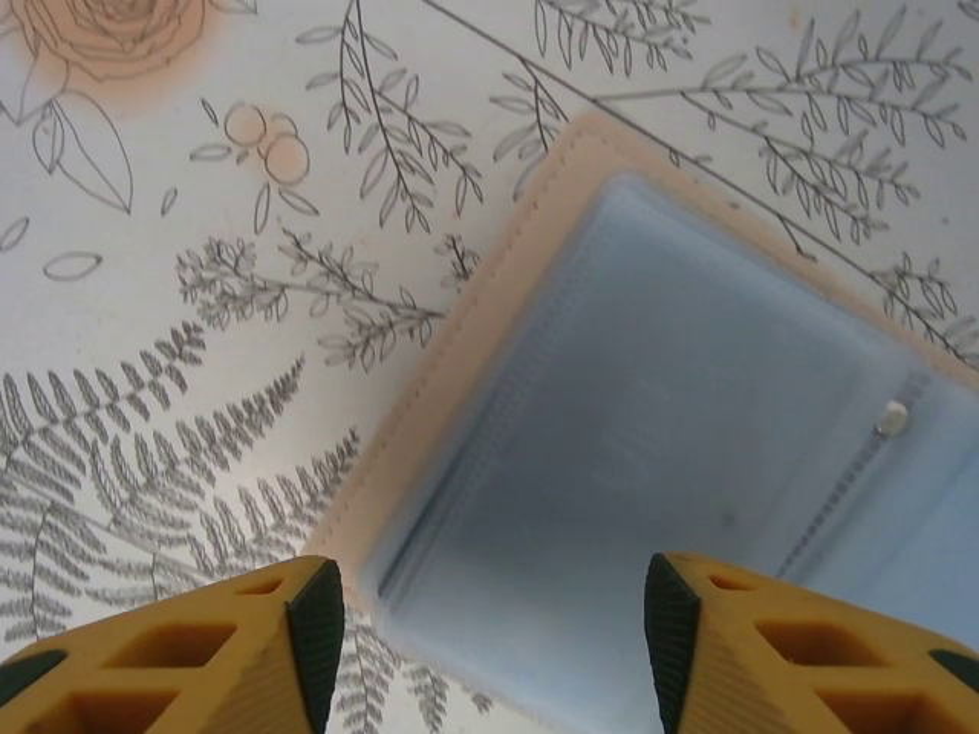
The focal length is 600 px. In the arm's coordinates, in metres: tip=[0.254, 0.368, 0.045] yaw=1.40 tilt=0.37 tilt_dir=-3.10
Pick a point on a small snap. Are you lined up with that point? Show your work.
Small snap: at (887, 416)
Where the gripper would land: (503, 536)
Gap right in the image ~ 0.074 m
Gap up in the image ~ 0.022 m
Image right, in the arm's axes = (cos(yaw), sin(yaw)) = (cos(1.40), sin(1.40)) = (0.170, 0.985)
Image up, in the arm's axes = (-sin(yaw), cos(yaw)) = (-0.985, 0.170)
Move = gap right * image right + gap up * image up = 0.074 * (0.170, 0.985) + 0.022 * (-0.985, 0.170) = (-0.009, 0.077) m
New position = tip + move = (0.254, 0.368) + (-0.009, 0.077) = (0.245, 0.445) m
Length of the move = sqrt((-0.009)**2 + 0.077**2) = 0.078 m
Lined up (within 0.02 m)? 0.078 >= 0.02, so no
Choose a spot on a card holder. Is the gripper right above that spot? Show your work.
Card holder: at (505, 329)
Where the gripper would land: (503, 536)
Gap right in the image ~ 0.000 m
Gap up in the image ~ 0.039 m
Image right, in the arm's axes = (cos(yaw), sin(yaw)) = (cos(1.40), sin(1.40)) = (0.170, 0.985)
Image up, in the arm's axes = (-sin(yaw), cos(yaw)) = (-0.985, 0.170)
Move = gap right * image right + gap up * image up = 0.000 * (0.170, 0.985) + 0.039 * (-0.985, 0.170) = (-0.038, 0.007) m
New position = tip + move = (0.254, 0.368) + (-0.038, 0.007) = (0.216, 0.375) m
Length of the move = sqrt((-0.038)**2 + 0.007**2) = 0.039 m
Lined up (within 0.02 m)? 0.039 >= 0.02, so no
